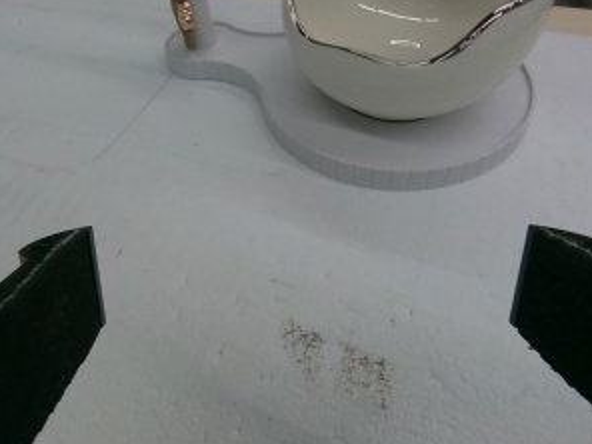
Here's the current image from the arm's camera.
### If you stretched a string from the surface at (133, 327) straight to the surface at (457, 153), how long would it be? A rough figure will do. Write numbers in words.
One hundred ninety-one millimetres

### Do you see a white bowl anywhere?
Yes

